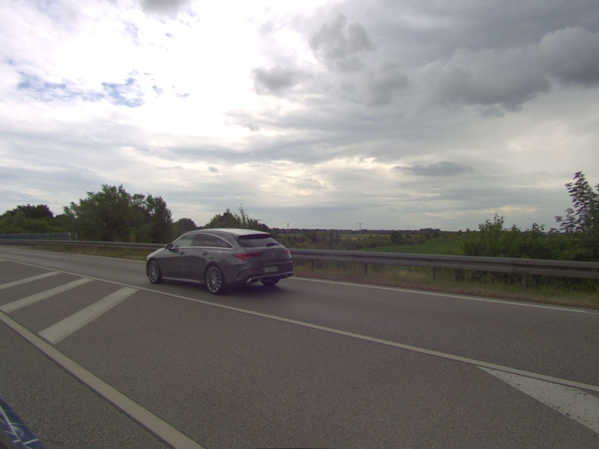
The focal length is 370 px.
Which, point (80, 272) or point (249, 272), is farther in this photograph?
point (80, 272)

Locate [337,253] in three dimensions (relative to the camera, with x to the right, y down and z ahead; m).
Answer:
(0.74, 0.55, 7.31)

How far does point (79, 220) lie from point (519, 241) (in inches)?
1232

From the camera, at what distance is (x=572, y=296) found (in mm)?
7135

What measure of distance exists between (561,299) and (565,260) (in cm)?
246

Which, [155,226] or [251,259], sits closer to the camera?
[251,259]

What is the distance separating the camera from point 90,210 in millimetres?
28646

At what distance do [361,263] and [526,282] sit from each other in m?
3.89

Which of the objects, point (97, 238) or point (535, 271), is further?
point (97, 238)

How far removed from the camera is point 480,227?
32.6ft

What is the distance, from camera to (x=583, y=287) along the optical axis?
28.3 ft

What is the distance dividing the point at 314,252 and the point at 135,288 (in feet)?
16.6

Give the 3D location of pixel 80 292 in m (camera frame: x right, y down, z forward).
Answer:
(-5.15, 1.56, 8.73)

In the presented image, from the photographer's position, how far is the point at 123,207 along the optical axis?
1164 inches

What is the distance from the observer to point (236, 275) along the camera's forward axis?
7.52m

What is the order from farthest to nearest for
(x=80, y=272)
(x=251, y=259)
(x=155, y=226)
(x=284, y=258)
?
(x=155, y=226) → (x=80, y=272) → (x=251, y=259) → (x=284, y=258)

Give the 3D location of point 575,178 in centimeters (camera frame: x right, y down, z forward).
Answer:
(690, -112, 940)

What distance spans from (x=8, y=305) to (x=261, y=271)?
507 cm

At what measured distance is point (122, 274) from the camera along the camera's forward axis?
12.4m

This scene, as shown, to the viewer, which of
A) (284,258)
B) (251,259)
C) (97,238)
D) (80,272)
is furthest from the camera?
(97,238)

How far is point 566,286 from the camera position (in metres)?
8.97

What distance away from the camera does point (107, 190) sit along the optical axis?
29.6 meters

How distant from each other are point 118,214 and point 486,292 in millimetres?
27781
